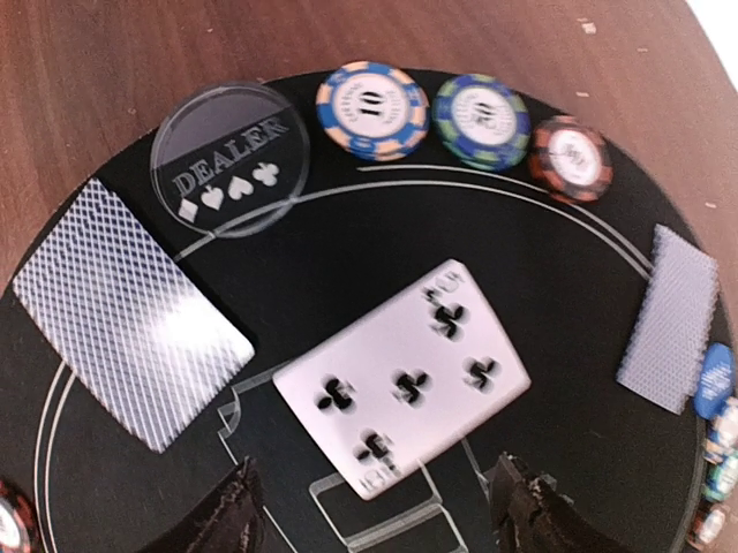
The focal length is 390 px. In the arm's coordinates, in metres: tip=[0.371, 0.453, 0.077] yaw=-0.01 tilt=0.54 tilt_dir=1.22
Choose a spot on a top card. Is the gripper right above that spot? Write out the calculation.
Top card: pixel (406, 380)
Where the gripper would land: (354, 427)
Error right in the picture ≈ 0.021 m
Error up in the picture ≈ 0.017 m
Picture right, in the arm's axes = (cos(yaw), sin(yaw)) = (cos(-0.01), sin(-0.01)) = (1.000, -0.010)
Picture up, in the arm's axes = (-sin(yaw), cos(yaw)) = (0.010, 1.000)
Move = error right × picture right + error up × picture up = 0.021 × (1.000, -0.010) + 0.017 × (0.010, 1.000) = (0.021, 0.017) m
New position = tip + move = (0.371, 0.453) + (0.021, 0.017) = (0.392, 0.470) m
Length of the move = √(0.021² + 0.017²) = 0.027 m
Lined up (within 0.02 m)? 0.027 ≥ 0.02, so no
